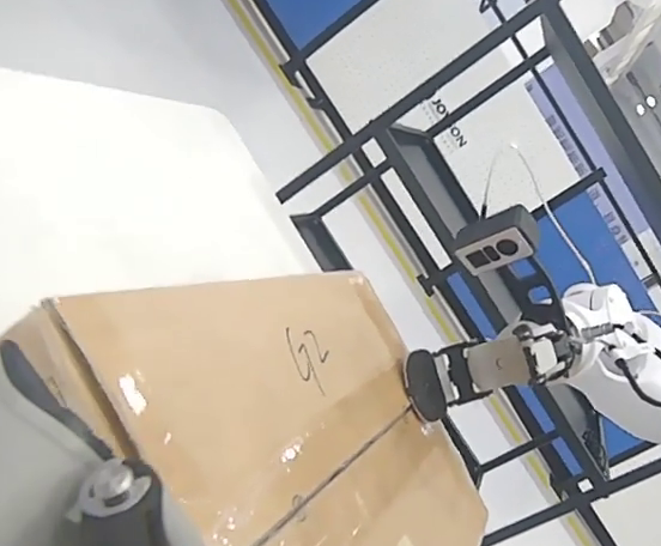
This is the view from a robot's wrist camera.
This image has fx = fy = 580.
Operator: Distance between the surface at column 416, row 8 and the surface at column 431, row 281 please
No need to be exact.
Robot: Roughly 5 feet.
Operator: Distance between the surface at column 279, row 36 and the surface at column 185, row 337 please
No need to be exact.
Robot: Roughly 11 feet.
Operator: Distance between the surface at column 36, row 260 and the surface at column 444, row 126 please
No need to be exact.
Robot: Roughly 3 feet.
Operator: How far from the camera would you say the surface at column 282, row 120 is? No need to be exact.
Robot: I'd say 10 feet.
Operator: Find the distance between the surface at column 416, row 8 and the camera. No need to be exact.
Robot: Estimated at 10 feet.
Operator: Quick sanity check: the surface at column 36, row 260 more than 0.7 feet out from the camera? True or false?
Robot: True.
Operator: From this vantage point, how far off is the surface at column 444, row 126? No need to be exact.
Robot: About 4 feet from the camera.
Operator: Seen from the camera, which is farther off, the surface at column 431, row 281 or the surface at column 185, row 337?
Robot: That would be the surface at column 431, row 281.
